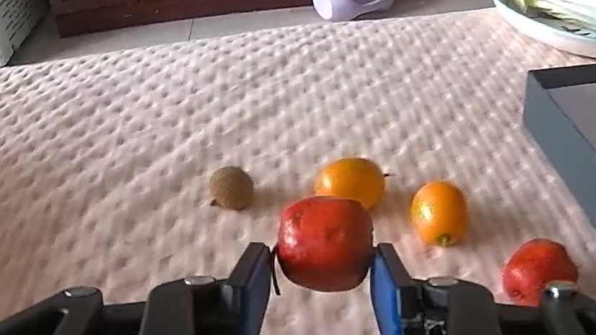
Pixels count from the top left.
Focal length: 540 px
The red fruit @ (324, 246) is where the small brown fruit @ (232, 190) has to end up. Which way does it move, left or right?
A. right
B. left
A
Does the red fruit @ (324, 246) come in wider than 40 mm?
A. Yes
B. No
B
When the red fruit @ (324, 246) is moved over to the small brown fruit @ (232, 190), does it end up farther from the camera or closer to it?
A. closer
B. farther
B
